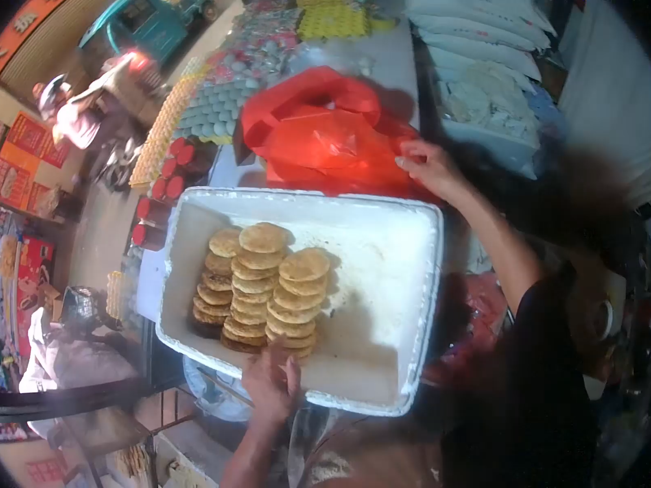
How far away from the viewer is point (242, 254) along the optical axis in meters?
0.508

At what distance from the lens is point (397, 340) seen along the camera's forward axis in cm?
47.5

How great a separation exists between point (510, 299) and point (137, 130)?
8.681 feet

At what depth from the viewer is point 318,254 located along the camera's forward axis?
20.73 inches

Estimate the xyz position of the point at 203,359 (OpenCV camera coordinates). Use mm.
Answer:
(-220, 210, 382)

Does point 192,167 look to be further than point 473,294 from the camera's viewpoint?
Yes

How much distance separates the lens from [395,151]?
47.8 cm

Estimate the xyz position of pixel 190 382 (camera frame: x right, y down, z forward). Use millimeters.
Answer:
(-537, 557, 781)

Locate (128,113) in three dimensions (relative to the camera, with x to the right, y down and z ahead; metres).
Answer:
(-1.702, -1.151, 1.438)

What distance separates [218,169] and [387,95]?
553 millimetres

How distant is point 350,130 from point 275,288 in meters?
0.357

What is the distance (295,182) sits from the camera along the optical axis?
48.8cm

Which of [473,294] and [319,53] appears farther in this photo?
[319,53]

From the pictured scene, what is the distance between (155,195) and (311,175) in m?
0.505

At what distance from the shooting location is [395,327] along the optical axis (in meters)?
0.488

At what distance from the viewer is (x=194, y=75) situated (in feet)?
3.943

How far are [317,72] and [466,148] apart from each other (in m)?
0.646

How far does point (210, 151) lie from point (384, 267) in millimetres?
619

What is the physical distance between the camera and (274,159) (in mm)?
501

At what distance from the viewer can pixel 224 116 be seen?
65.9cm
